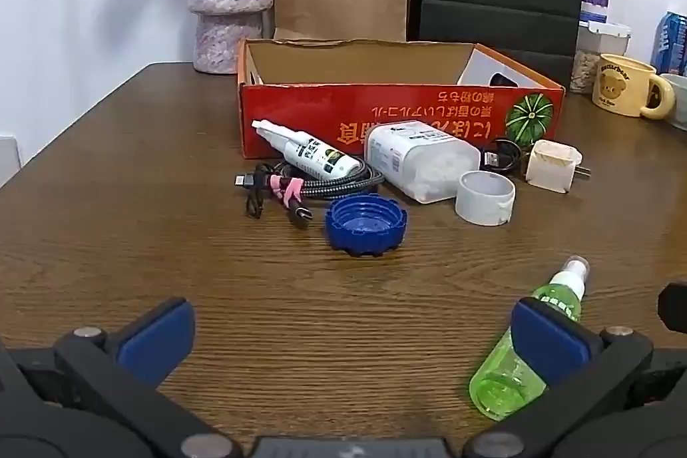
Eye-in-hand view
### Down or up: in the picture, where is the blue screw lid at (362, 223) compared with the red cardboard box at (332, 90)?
down

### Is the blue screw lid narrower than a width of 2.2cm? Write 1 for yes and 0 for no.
0

